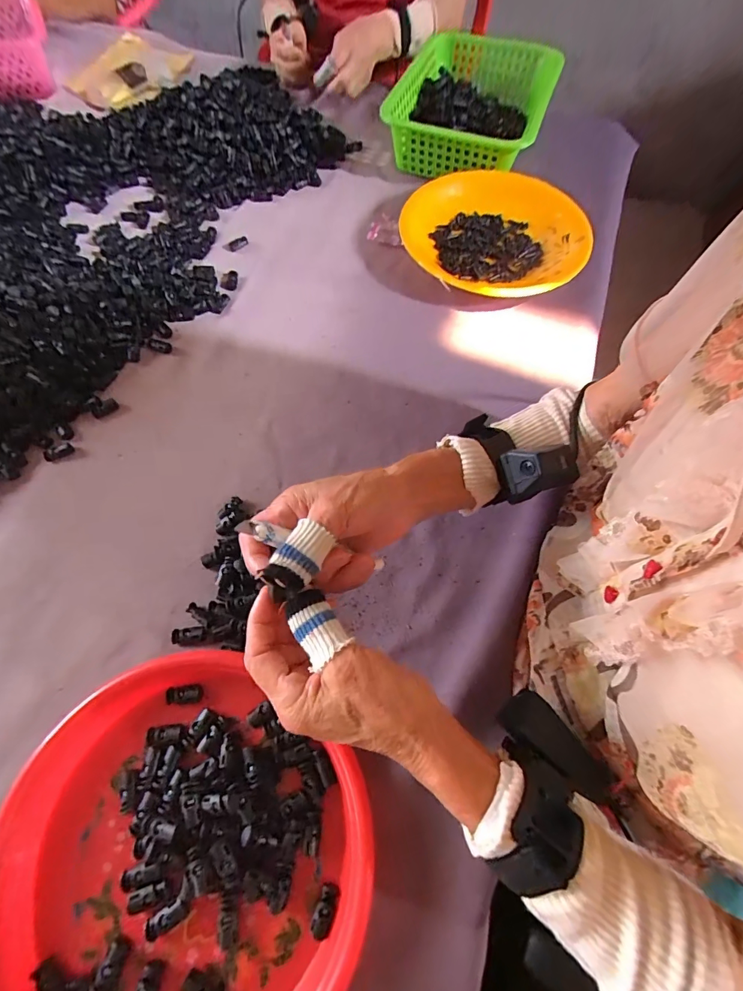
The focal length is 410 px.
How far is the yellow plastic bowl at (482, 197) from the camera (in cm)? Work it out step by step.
Edge pixels: (398, 227), (594, 241)
Physical size ≈ 26.8 cm
Size in pixels = √((594 − 398)² + (241 − 227)²) = 196 px
Distance from the camera = focal length × physical size ÷ size in pixels = 410 × 26.8 ÷ 196 = 56.1 cm
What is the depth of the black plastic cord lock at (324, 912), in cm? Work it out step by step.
Edge pixels: (331, 882), (317, 941)
Physical size ≈ 4.2 cm
Size in pixels = √((331 − 317)² + (941 − 882)²) = 61 px
Distance from the camera = focal length × physical size ÷ size in pixels = 410 × 4.2 ÷ 61 = 28.2 cm
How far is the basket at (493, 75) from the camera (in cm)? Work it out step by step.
Edge pixels: (381, 104), (548, 104)
Physical size ≈ 26.7 cm
Size in pixels = 548 − 381 = 167 px
Distance from the camera = focal length × physical size ÷ size in pixels = 410 × 26.7 ÷ 167 = 65.6 cm
